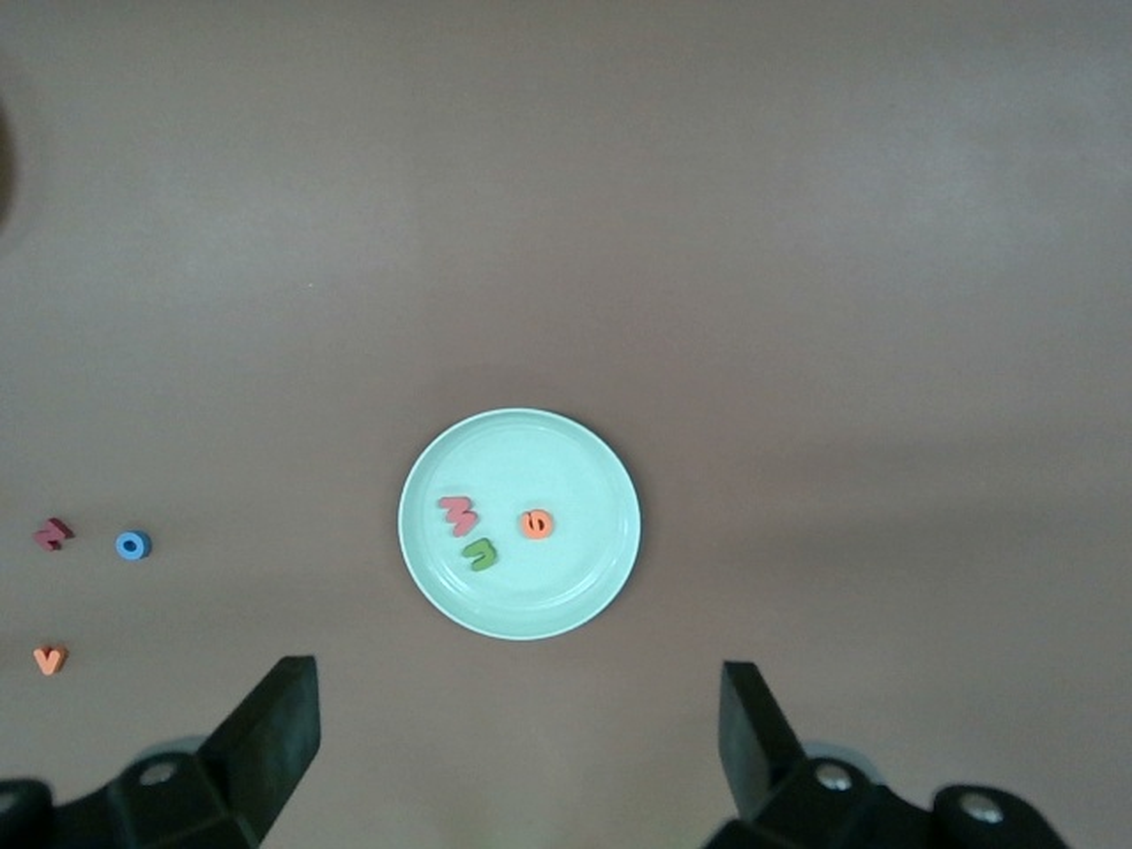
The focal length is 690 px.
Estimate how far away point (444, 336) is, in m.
0.559
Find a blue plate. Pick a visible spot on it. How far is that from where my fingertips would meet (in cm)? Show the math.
Where the fingertips would meet: at (525, 676), depth: about 16.4 cm
Blue plate: at (517, 584), depth: about 58.7 cm
Ahead = object depth - fingertip depth = 58.7 - 16.4 = 42.3 cm
Right of the fingertips: about -3.5 cm
Down from the fingertips: about 7.5 cm
Distance = sqrt(ahead^2 + right^2 + down^2) = sqrt(42.3^2 + (-3.5)^2 + 7.5^2) = 43.1 cm
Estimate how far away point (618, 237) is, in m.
0.543
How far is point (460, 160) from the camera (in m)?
0.534
